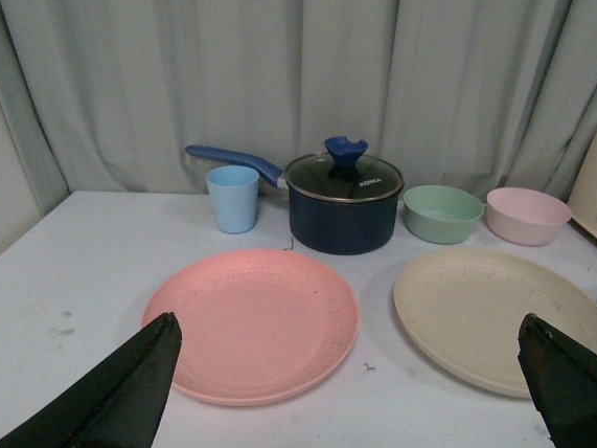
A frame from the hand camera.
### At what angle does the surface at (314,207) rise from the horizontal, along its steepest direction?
82°

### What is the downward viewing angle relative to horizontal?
31°

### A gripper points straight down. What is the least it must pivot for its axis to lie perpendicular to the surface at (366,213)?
82°

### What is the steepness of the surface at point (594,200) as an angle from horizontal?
88°

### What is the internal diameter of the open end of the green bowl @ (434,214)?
4.2 in

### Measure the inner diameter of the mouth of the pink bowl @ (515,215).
4.4 in

